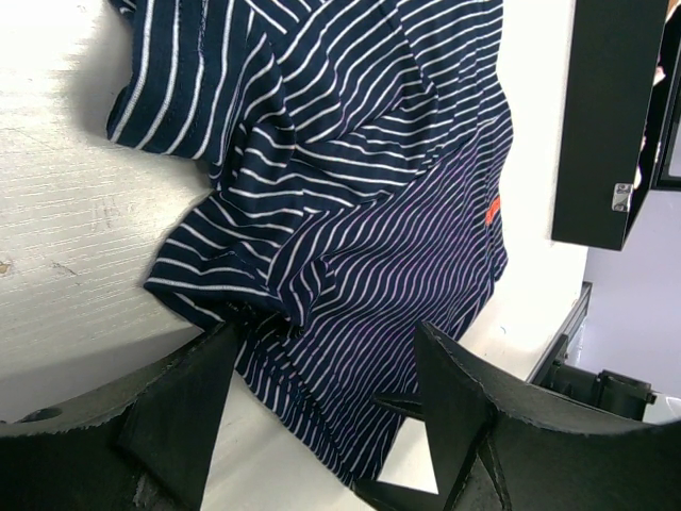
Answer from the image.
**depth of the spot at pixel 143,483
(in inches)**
Roughly 3.1 in

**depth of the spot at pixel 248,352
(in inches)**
Roughly 6.2 in

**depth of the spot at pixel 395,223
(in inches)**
Roughly 8.2 in

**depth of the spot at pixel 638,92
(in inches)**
Roughly 15.8 in

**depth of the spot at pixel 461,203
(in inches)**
Roughly 10.5 in

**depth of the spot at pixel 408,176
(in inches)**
Roughly 8.1 in

